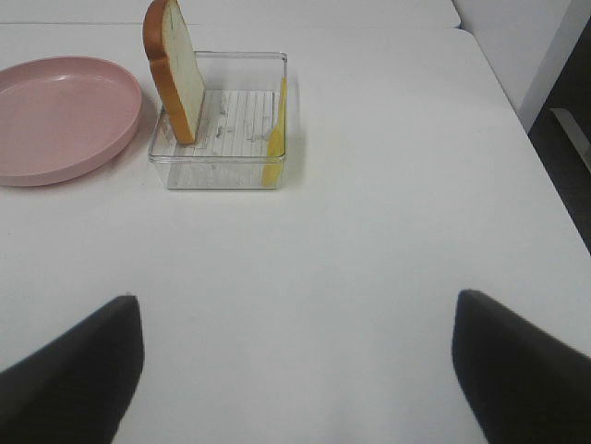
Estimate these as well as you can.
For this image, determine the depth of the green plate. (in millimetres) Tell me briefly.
The camera can't see the green plate from here.
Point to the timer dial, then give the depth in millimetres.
I'd need a view that shows the timer dial, and this one doesn't.
Locate the plate with one point.
55,115
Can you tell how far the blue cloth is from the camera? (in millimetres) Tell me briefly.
I can't find the blue cloth in this picture.
which of the bread and the spot at pixel 525,302 does the camera see from farther away
Tell me briefly.
I think the bread.
Please report the distance between the lens and the spot at pixel 485,147. (in millimetres) Tell me briefly.
It's 517mm away.
What is the depth value of the spot at pixel 507,240? (in millimetres) Tell me briefly.
That's 431mm.
